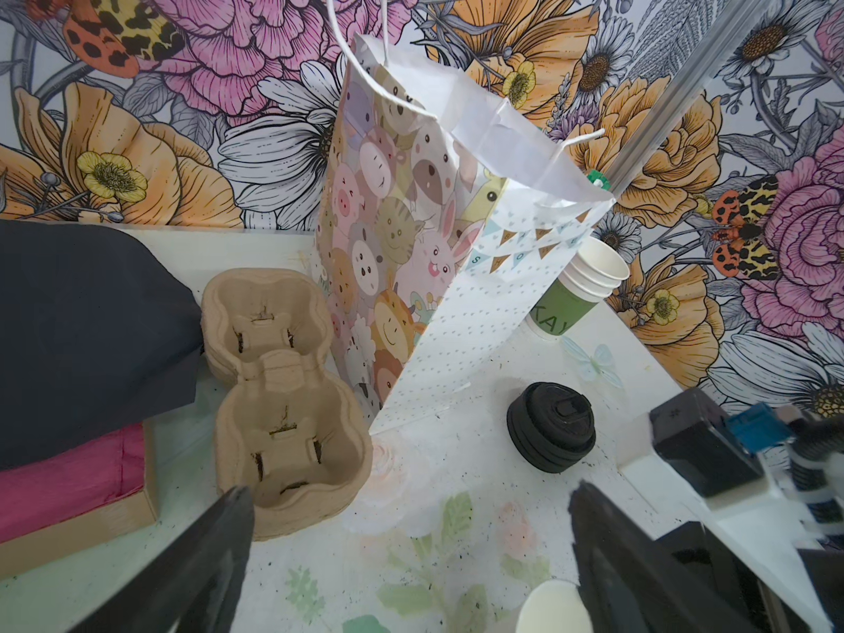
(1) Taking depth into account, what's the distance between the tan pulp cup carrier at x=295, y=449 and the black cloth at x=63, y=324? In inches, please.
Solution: ~7.8 inches
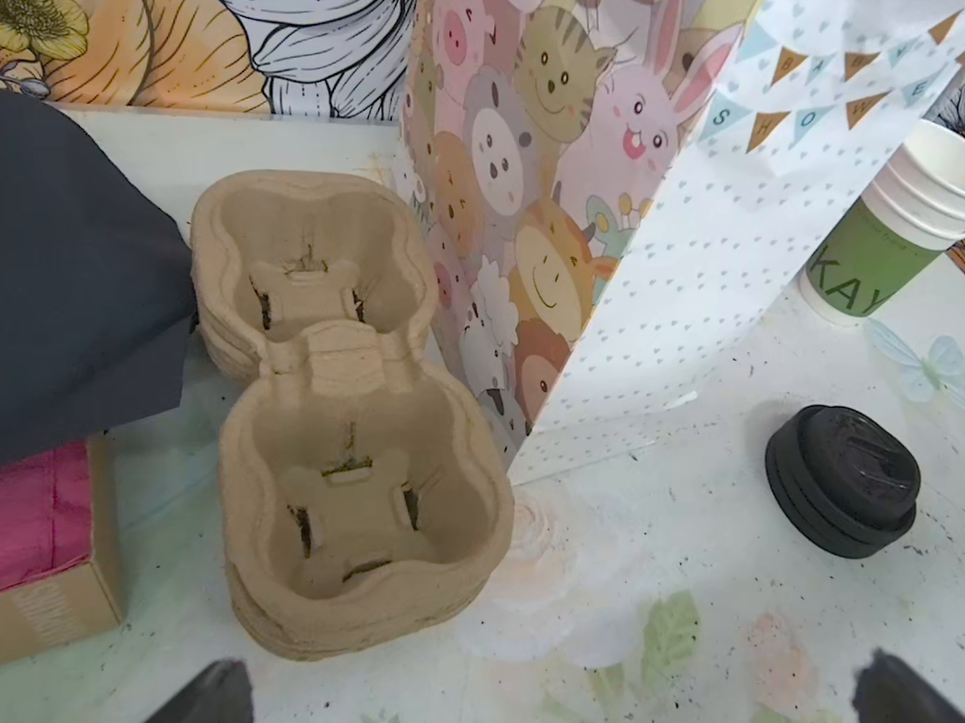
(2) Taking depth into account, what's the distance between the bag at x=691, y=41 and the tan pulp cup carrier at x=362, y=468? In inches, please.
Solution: ~8.5 inches
